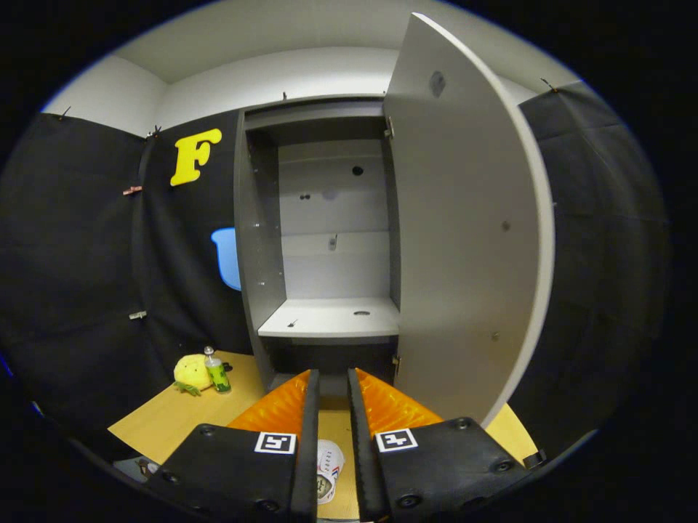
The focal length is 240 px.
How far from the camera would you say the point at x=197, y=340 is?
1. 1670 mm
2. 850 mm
2.

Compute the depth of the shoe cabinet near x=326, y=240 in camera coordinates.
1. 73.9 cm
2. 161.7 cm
1.

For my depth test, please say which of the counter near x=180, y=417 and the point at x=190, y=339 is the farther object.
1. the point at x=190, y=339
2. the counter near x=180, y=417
1.

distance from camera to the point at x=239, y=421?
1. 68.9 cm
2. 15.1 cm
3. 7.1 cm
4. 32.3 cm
3.

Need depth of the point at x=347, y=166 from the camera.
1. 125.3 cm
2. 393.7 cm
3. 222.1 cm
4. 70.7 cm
4.

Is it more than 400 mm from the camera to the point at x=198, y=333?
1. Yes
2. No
1.

